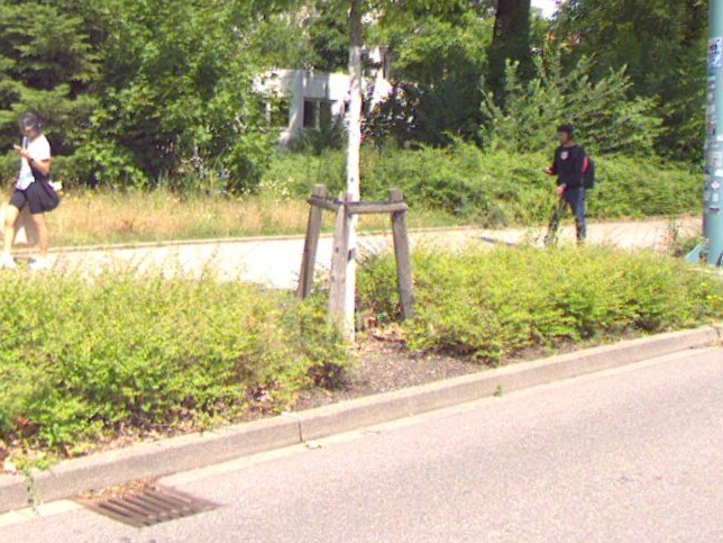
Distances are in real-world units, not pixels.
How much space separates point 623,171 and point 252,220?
10.2m

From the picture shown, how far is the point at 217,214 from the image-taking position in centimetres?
1642

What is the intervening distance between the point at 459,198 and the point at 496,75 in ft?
24.5

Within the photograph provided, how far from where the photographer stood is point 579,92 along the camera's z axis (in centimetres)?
2470

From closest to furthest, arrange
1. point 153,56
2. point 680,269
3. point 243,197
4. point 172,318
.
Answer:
1. point 172,318
2. point 680,269
3. point 153,56
4. point 243,197

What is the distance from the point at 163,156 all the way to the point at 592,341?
35.4ft

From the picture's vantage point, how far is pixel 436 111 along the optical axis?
27.0 m

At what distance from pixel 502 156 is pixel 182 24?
6.87 meters

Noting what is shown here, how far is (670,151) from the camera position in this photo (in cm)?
2730

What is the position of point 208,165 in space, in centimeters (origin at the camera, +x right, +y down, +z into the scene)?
(-236, -155, 1729)

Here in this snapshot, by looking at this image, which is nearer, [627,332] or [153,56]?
[627,332]

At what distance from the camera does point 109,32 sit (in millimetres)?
19017

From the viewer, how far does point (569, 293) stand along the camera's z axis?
30.7 ft

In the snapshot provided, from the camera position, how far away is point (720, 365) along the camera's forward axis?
30.2 ft

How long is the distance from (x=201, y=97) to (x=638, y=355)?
383 inches

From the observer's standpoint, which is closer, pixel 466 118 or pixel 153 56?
pixel 153 56

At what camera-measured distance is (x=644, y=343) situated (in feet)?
31.1

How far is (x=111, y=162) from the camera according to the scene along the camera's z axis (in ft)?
58.3

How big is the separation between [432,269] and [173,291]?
3056 mm

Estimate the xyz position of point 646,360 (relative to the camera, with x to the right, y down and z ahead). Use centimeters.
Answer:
(207, 61, 932)

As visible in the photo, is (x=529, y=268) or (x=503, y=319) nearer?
(x=503, y=319)

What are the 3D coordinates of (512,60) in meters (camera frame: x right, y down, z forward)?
(3.30, -4.60, 26.40)

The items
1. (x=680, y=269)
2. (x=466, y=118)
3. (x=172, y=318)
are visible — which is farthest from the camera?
(x=466, y=118)
